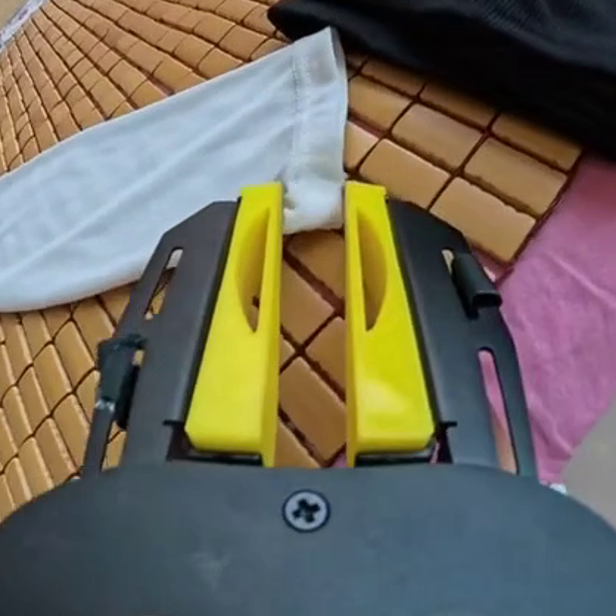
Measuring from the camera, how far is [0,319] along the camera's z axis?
351mm

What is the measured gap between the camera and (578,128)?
0.174 m

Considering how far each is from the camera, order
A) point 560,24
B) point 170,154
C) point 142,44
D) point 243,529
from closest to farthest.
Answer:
point 243,529, point 560,24, point 170,154, point 142,44

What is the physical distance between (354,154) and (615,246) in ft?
0.518

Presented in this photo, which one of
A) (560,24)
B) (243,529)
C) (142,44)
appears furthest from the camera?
(142,44)

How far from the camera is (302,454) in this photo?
21.3 centimetres

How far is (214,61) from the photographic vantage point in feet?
1.029

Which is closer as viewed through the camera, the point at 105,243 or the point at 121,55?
the point at 105,243

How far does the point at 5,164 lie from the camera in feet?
1.452

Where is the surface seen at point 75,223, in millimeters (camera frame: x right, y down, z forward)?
(-203, -64, 322)

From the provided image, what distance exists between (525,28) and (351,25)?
0.124 meters

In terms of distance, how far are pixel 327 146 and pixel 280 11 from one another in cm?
13.6

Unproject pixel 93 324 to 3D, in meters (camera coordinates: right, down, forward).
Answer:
(-0.161, 0.020, 0.294)

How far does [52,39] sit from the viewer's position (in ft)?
1.676

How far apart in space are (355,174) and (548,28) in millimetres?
141

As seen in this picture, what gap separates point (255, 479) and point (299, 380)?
16.7 centimetres

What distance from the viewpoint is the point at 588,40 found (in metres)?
0.153

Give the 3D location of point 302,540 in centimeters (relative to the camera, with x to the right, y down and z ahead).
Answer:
(-0.1, 3.1, 5.1)

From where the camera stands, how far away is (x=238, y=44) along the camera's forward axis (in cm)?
30.7

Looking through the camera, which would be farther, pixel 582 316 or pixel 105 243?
pixel 105 243

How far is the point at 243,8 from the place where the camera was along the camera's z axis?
0.319 m

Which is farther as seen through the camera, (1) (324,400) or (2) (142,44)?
(2) (142,44)

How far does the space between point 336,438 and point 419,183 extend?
0.142 meters
